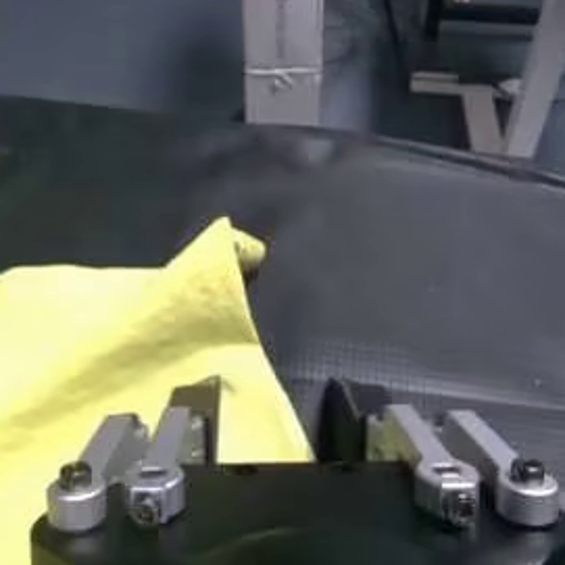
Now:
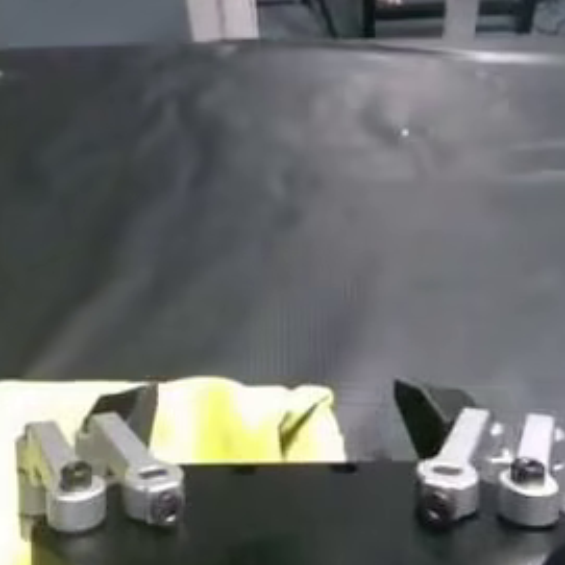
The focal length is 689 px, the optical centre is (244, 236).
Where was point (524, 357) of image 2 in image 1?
out of view
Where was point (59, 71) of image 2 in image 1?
[68, 154]
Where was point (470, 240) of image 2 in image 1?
out of view
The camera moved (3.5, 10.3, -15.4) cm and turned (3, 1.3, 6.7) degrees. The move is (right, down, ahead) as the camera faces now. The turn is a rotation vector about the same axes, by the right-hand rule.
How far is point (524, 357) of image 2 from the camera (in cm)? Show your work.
Match in image 1: out of view, so can't triangulate
Estimated depth ≈ 26.6 cm
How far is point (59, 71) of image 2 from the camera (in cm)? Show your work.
Match in image 1: (68, 154)
Lens distortion: small
With the camera's turn undone = (68, 154) rotated by (-3, -1.3, -6.7) degrees = (46, 212)
Shift in y = 212 - 71 = 141 px
Pixels from centre = 212 - 236 = -24 px
Depth = (focal length * move down - pixels from centre * move ahead) / shift = (689 * 10.3 - (-24) * (-15.4)) / 141 = (7096.7 - 369.6) / 141 = 6727.1 / 141 = 47.7 cm
